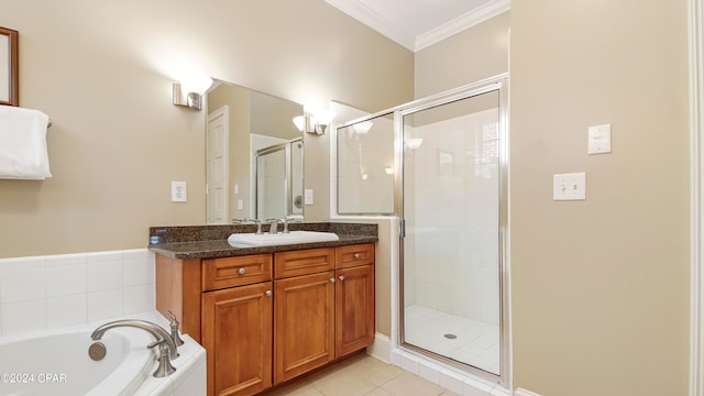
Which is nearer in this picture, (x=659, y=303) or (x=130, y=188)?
(x=659, y=303)

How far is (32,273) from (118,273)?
12.6 inches

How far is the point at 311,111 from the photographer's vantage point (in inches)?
102

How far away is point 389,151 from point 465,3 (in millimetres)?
1529

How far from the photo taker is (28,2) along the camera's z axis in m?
1.46

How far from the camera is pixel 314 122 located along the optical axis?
260cm

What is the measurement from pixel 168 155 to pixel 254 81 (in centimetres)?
80

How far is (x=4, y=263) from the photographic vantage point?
1392 mm

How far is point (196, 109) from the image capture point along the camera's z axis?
1925 mm

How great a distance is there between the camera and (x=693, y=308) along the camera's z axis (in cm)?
115

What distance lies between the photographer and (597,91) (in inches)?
55.1

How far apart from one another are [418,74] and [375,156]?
1.30m

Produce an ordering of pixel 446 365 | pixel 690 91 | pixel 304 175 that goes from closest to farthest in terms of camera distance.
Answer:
pixel 690 91 → pixel 446 365 → pixel 304 175

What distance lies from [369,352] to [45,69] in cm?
249

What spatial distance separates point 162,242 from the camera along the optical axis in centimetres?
181

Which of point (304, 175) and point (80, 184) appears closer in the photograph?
point (80, 184)

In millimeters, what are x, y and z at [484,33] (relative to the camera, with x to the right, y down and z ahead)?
(1222, -1517, 2930)

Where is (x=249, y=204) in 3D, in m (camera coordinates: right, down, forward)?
(-0.71, 0.04, 2.20)

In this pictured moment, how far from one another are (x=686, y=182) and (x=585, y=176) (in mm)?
313

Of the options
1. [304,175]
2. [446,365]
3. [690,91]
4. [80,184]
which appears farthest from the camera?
[304,175]

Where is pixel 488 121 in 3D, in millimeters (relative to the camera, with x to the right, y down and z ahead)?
(1033, -577, 2396)

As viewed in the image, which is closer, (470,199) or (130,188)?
(130,188)

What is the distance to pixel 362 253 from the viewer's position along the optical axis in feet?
7.41
